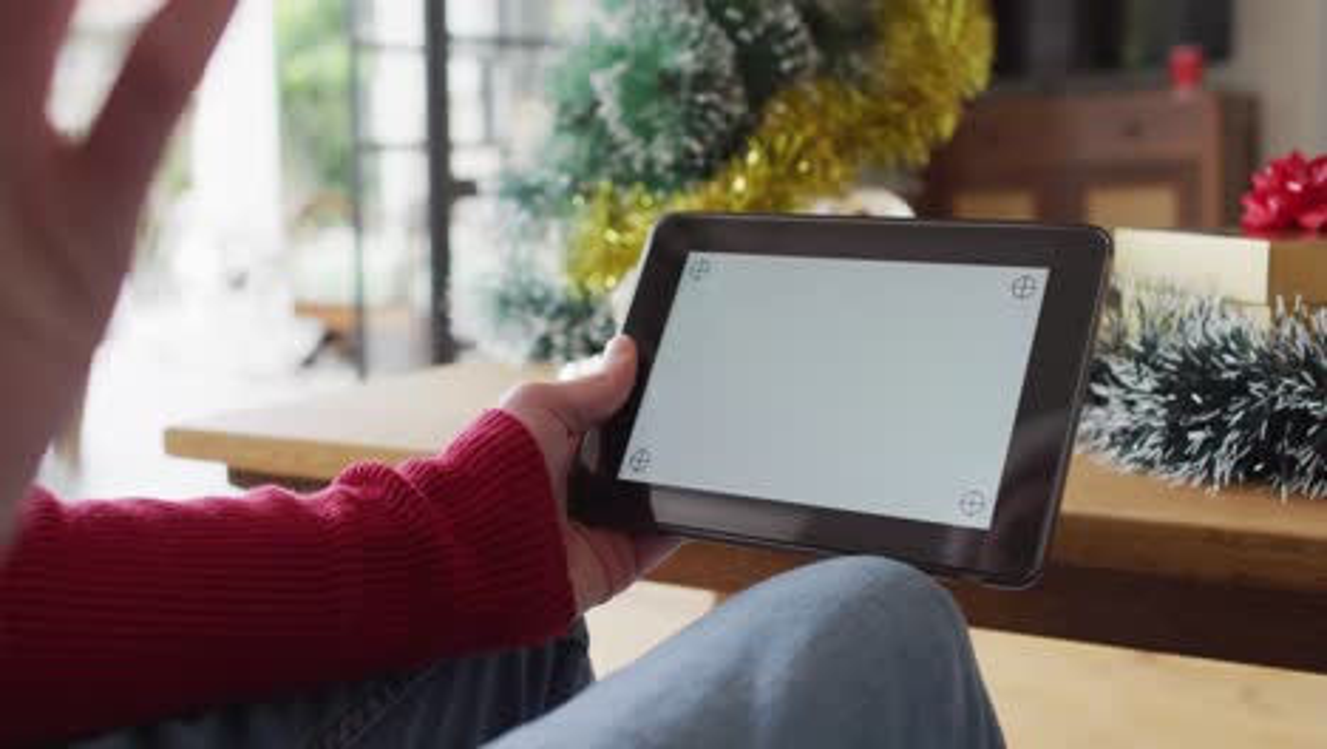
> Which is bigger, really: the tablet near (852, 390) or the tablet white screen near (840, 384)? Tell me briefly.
The tablet is bigger.
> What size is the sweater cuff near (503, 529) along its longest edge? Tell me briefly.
Somewhere around 8.7 cm.
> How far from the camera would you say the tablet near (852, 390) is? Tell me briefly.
It's roughly 91.1 cm from the lens.
